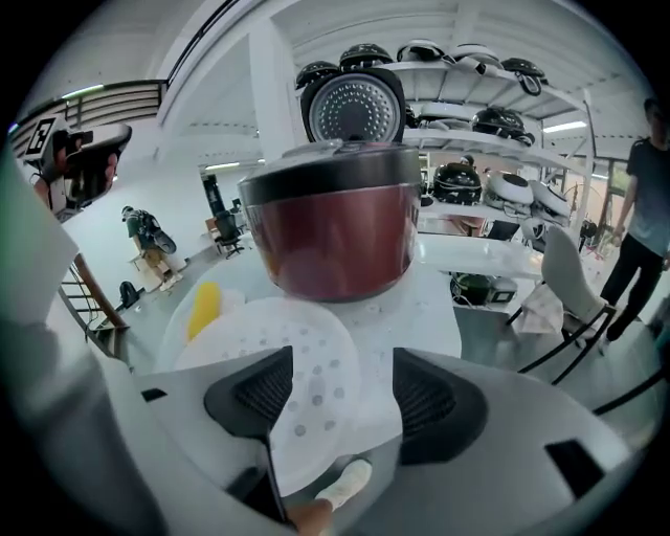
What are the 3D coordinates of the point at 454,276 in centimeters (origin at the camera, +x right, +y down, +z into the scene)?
(109.2, 4.6, 129.4)

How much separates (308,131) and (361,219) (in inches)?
15.81

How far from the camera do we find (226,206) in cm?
460.9

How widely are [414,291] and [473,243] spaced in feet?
4.835

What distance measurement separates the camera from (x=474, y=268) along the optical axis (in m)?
0.894

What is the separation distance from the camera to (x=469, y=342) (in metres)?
0.840

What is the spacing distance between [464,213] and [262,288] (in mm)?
1077

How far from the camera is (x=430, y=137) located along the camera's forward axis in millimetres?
619

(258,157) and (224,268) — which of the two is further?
(258,157)

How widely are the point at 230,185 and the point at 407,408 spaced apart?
6696 mm

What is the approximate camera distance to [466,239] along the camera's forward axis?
125.9cm

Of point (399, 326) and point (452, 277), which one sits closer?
point (399, 326)

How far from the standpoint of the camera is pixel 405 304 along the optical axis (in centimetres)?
22.9

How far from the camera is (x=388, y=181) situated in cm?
13.7

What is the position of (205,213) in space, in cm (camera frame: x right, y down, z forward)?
(-336.3, -149.3, 317.2)

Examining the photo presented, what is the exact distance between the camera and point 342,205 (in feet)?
0.453

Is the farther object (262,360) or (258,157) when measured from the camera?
(258,157)

